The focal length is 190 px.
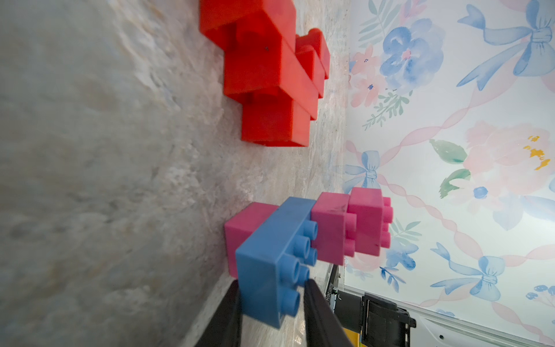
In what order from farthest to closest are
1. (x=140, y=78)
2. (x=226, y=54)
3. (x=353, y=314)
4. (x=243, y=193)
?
(x=353, y=314)
(x=243, y=193)
(x=226, y=54)
(x=140, y=78)

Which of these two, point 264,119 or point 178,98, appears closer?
point 178,98

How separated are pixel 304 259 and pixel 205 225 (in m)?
0.05

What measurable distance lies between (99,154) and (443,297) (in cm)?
86.2

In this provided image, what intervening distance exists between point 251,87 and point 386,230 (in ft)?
0.38

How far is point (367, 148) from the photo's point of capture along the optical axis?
585 mm

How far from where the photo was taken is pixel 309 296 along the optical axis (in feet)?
0.27

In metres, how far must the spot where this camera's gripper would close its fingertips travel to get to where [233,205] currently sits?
0.04

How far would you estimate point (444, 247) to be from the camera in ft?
1.84

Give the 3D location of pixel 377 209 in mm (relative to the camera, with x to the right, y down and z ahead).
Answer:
(59, 18, 111)

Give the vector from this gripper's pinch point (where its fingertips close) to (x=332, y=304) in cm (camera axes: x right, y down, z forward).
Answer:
(12.1, 19.5, 30.4)

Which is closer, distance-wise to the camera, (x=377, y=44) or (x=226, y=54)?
(x=226, y=54)

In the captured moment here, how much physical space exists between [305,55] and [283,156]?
0.217 feet

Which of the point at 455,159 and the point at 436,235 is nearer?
the point at 455,159

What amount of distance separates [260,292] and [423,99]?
627mm

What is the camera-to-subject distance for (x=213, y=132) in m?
0.09

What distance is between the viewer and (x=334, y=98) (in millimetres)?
360

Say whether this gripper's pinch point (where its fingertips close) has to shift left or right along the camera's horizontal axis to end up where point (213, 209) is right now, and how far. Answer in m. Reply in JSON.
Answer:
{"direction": "left", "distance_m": 0.028}

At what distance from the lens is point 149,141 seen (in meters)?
0.06

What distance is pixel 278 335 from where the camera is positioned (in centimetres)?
17.6

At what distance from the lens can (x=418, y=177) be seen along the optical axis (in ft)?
1.80

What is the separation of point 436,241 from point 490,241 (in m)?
0.11

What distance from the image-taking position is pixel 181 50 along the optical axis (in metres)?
0.07

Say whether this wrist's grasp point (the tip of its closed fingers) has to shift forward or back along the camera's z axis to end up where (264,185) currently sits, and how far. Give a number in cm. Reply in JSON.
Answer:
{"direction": "forward", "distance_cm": 3.7}

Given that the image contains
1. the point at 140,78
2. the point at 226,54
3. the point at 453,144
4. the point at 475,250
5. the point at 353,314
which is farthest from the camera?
the point at 475,250

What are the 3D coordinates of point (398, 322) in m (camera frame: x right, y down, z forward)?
(0.219, 0.239, 0.340)

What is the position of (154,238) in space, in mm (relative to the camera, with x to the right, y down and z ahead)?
(-41, 20, 67)
